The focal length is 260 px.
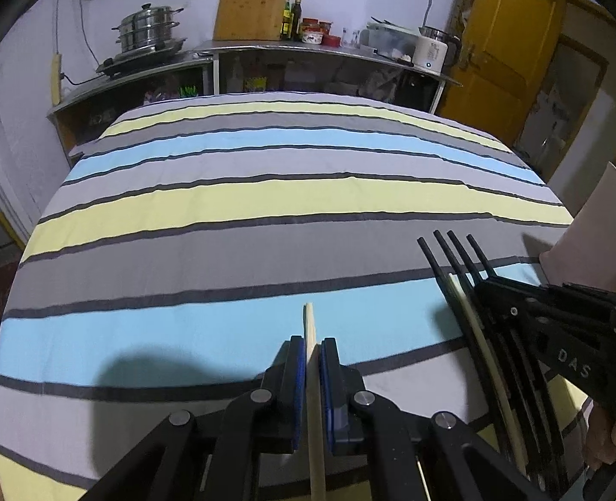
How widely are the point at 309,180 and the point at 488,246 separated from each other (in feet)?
0.53

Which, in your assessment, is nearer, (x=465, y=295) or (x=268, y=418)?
(x=268, y=418)

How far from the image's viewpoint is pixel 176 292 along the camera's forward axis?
5.20 inches

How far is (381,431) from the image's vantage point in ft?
0.19

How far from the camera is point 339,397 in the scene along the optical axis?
0.08 meters

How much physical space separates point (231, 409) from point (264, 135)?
9.98 inches

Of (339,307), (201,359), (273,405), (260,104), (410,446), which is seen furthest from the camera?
(260,104)

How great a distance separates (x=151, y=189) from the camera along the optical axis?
185 millimetres

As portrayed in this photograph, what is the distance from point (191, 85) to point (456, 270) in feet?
3.55

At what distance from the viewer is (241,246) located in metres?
0.16

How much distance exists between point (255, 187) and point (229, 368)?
0.13 metres

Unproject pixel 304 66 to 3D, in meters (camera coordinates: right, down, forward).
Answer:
(-0.022, -0.943, 1.109)

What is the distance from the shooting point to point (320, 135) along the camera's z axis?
268 millimetres

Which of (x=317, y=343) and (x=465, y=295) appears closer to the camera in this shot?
(x=317, y=343)

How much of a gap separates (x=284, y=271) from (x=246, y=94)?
1.127 feet

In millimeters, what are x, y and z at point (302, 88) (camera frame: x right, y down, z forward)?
(-34, -851, 1191)

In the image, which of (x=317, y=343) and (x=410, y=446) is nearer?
(x=410, y=446)

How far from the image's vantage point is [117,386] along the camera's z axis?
93 mm

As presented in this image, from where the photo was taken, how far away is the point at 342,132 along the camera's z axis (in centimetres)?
28.0

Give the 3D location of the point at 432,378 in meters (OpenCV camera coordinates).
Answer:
(0.067, 0.067, 0.117)

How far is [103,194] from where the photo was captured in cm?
17.8

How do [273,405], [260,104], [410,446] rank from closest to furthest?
[410,446] < [273,405] < [260,104]

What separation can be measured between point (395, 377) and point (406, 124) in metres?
0.35
